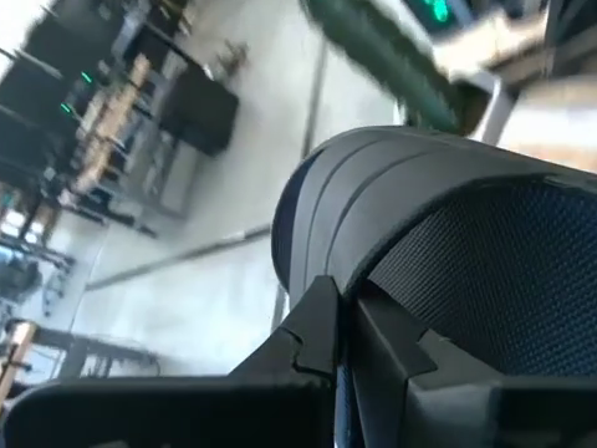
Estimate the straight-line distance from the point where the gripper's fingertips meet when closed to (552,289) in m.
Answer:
0.062

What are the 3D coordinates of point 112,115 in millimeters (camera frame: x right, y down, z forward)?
(-1485, -871, 3272)

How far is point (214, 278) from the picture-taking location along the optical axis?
2761 mm

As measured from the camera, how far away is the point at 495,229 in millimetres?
120

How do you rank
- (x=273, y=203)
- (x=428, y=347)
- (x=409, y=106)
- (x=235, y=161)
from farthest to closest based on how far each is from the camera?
1. (x=235, y=161)
2. (x=273, y=203)
3. (x=409, y=106)
4. (x=428, y=347)

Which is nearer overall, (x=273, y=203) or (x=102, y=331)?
(x=273, y=203)

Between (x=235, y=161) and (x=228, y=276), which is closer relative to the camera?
(x=228, y=276)

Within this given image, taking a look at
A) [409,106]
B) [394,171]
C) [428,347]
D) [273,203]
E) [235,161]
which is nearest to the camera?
[428,347]

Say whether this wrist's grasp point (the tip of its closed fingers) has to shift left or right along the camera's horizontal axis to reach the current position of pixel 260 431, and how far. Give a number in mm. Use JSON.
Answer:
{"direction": "left", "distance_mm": 17}

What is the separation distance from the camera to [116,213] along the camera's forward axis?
3.556 metres

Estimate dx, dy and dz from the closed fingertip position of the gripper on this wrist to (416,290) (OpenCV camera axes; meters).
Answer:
(0.026, 0.003, 0.028)

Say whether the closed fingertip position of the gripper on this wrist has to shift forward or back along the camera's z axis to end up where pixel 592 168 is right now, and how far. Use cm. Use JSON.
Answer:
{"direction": "forward", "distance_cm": 20.6}

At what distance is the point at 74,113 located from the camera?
346.7 centimetres

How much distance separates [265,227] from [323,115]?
81.9 centimetres

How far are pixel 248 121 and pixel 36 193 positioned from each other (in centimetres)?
182.8

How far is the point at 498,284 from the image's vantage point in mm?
124

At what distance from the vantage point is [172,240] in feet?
11.601

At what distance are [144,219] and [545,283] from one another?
3.866 meters

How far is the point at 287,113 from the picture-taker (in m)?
2.972

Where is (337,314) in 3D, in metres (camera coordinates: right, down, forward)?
(0.008, 0.018, 0.081)

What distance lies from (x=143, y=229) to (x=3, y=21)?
6.362 feet

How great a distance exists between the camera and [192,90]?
339.4 centimetres

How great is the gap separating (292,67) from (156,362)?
2439 mm

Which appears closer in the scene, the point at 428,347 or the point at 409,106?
the point at 428,347

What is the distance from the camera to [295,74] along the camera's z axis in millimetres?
3138

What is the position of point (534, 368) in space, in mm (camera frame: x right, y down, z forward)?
(74, 45, 122)

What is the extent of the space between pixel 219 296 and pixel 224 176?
3.649ft
